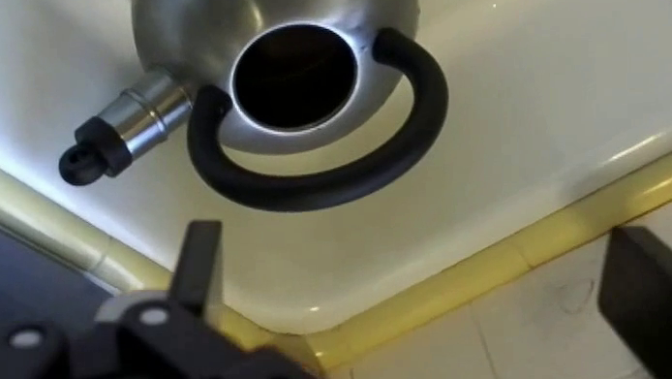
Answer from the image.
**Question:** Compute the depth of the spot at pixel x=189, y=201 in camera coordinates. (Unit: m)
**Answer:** 0.515

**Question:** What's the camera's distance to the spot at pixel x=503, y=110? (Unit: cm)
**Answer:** 52.9

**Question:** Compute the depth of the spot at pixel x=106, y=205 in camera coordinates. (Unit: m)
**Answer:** 0.445

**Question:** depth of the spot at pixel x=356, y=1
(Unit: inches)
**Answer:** 15.9

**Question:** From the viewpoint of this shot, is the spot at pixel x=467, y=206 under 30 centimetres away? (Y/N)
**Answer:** N.

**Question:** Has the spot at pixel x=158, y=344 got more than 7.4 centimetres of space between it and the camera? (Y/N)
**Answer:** Y.

